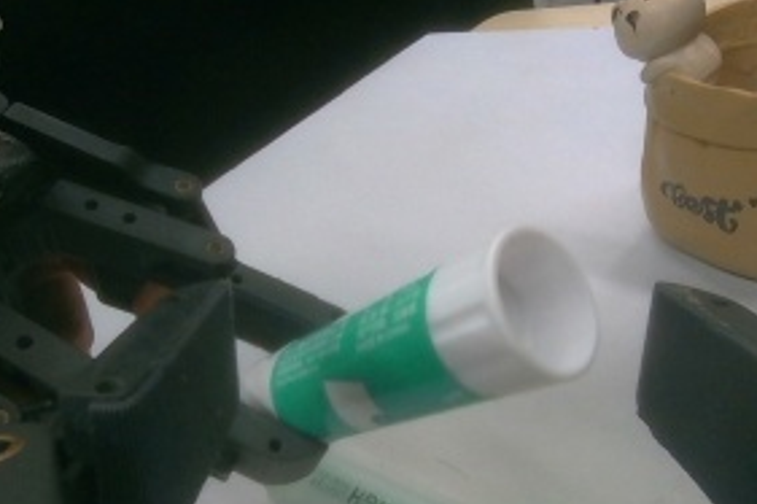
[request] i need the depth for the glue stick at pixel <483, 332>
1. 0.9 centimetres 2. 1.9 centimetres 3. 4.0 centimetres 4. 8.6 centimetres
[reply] 4
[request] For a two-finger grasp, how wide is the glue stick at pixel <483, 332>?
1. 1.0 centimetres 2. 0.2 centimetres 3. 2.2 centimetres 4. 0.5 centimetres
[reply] 3
